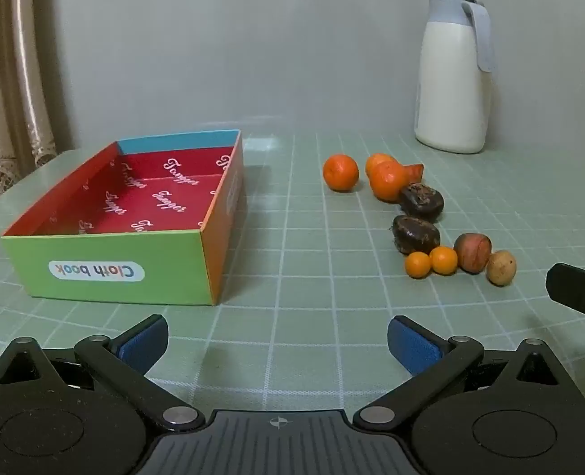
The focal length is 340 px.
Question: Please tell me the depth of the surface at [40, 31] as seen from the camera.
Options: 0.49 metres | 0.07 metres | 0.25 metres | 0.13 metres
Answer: 0.49 metres

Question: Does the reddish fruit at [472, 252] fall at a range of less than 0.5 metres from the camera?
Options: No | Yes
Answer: Yes

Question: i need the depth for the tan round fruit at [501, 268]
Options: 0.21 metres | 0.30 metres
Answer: 0.21 metres

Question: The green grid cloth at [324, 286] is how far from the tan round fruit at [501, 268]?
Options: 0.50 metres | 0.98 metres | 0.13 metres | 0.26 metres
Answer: 0.13 metres

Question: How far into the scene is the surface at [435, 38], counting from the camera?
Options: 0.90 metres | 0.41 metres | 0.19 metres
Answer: 0.41 metres

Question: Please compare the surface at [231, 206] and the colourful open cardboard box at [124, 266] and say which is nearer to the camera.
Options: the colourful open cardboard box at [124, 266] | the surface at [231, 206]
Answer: the colourful open cardboard box at [124, 266]

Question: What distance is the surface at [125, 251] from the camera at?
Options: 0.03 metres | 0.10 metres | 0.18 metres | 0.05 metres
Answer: 0.18 metres

